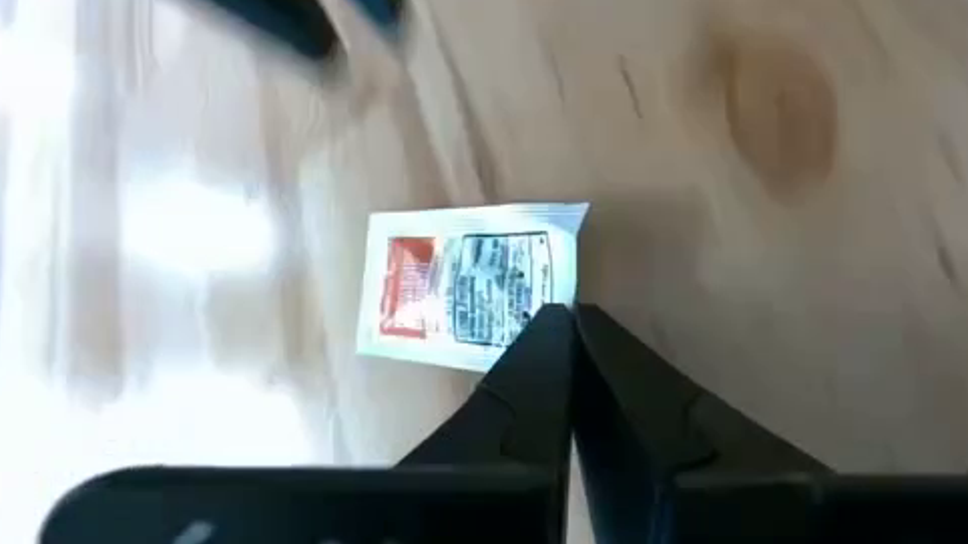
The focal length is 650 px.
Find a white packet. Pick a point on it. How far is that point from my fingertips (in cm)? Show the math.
Where the fingertips would meet: pixel (581, 343), depth ≈ 11.0 cm
White packet: pixel (464, 263), depth ≈ 12.9 cm
Ahead = object depth − fingertip depth = 12.9 − 11.0 = 1.9 cm
Right of the fingertips ≈ -2.1 cm
Down from the fingertips ≈ -1.2 cm
Total distance = √(ahead² + right² + down²) = √(1.9² + (-2.1)² + (-1.2)²) = 3.1 cm
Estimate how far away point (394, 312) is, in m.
0.138
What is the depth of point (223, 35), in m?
0.209
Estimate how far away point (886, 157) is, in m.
0.092
